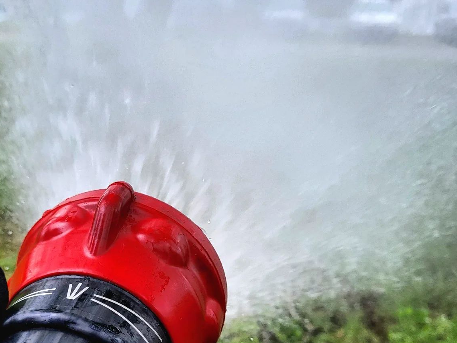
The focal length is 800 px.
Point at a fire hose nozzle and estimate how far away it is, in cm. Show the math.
Location: (135, 263)
Edges: (45, 212), (224, 311)
Size in pixels = √((224 − 45)² + (311 − 212)²) = 205 px
Real size ≈ 8.9 cm
Depth = focal length × real size / size in pixels = 800 × 8.9 / 205 = 34.7 cm
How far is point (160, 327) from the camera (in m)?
0.330
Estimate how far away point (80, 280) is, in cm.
32.2
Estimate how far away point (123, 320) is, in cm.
31.1
